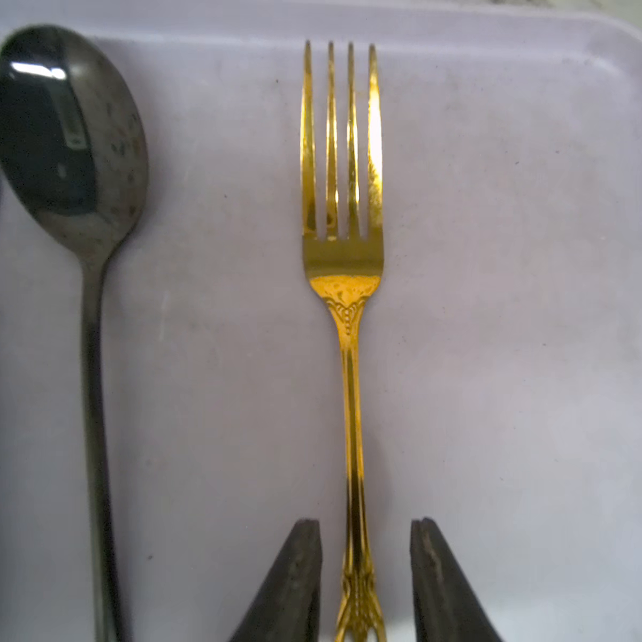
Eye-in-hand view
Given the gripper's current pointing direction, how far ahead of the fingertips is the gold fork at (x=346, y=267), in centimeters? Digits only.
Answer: 4.6
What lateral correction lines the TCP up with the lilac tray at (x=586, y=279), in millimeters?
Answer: 75 right
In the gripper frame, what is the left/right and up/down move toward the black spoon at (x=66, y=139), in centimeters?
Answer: 8.2 left / 8.7 up
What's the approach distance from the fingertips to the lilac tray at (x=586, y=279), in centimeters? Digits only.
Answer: 5.7
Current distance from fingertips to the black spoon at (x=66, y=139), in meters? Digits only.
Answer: 0.128
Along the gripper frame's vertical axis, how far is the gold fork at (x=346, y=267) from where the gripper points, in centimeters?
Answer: 5.3 up
